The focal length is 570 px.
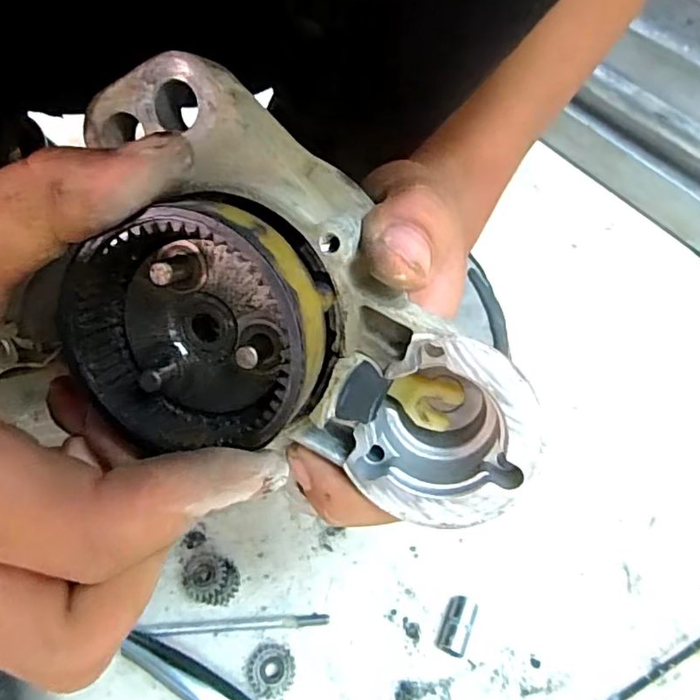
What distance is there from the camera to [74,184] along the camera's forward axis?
0.359 ft

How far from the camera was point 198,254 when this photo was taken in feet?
0.429

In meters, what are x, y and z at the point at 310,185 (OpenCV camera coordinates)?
(-0.010, -0.043, 0.149)

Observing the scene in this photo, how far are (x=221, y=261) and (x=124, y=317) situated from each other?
0.104 ft

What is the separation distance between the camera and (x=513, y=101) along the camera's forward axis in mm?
217

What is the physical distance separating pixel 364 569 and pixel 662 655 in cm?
14.9

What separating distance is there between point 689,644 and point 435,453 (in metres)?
0.224

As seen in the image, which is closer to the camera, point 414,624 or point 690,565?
point 414,624

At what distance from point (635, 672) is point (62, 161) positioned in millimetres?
317

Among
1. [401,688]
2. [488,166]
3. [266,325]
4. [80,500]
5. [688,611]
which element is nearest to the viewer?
[80,500]

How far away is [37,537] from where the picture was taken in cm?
9.8

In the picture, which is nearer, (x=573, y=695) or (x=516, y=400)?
(x=516, y=400)

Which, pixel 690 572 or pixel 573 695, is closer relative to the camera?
pixel 573 695

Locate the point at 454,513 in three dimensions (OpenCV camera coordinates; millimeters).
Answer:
(26, 41, 146)

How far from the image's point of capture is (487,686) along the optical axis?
0.268 meters

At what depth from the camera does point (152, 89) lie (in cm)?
14.8

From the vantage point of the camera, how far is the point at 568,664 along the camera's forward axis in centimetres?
27.6

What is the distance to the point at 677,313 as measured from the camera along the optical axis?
0.463 m

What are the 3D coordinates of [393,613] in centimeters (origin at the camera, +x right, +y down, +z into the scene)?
(2.1, 12.9, 28.2)

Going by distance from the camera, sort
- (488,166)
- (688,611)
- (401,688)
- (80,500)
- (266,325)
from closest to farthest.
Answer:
(80,500) → (266,325) → (488,166) → (401,688) → (688,611)

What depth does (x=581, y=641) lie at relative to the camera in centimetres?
28.3

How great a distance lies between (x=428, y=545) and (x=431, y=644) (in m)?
0.047

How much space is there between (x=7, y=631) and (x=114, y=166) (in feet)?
0.296
